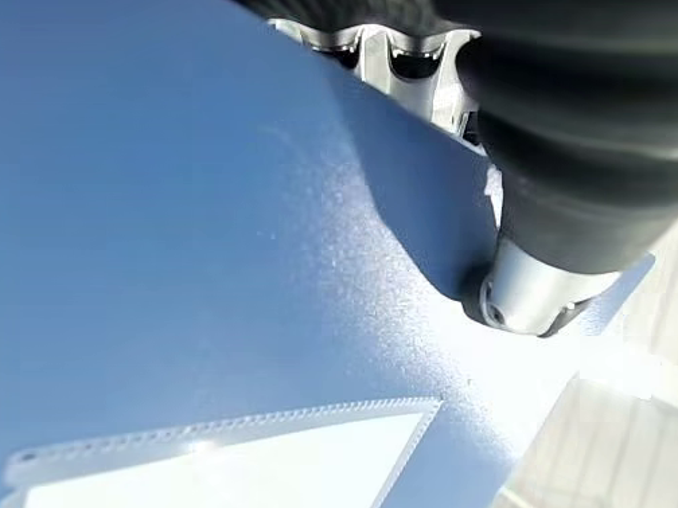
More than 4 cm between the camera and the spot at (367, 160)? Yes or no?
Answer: Yes.
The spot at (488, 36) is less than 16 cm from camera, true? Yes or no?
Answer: Yes.
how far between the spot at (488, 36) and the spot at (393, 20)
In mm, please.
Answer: 28
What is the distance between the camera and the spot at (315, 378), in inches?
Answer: 4.7
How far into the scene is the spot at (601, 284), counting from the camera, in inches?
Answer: 3.3
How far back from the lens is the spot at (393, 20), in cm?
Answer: 8.4
